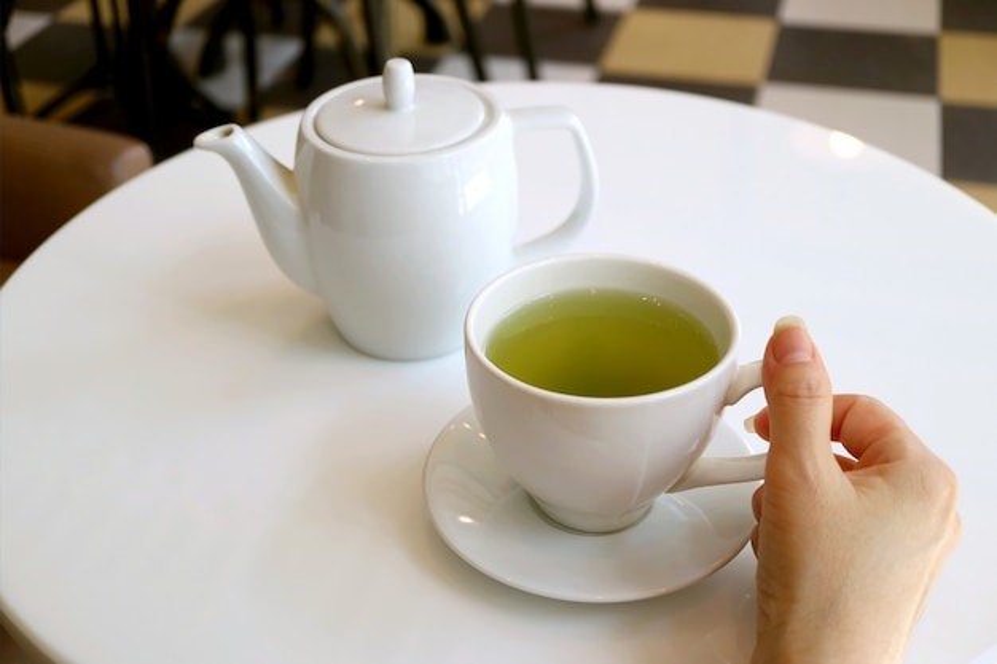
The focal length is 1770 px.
Q: How far are the white saucer at (567, 554) and the teapot spout at (266, 199) from each other? Use centimeters. Digits only.
A: 22.7
Q: the depth at the teapot spout? Use centimeters. Digits only.
A: 81.7
Q: In this picture, how far from the camera is the white teacup? Use centimeters. Digits only.
A: 67.3
Q: what is distance of the green tea in cup to the camera
Use centimeters. Digits only.
A: 73.7
Q: Work out how far pixel (360, 446) is from the camera's viewpoint. Use centimeters. Digits only.
A: 78.3
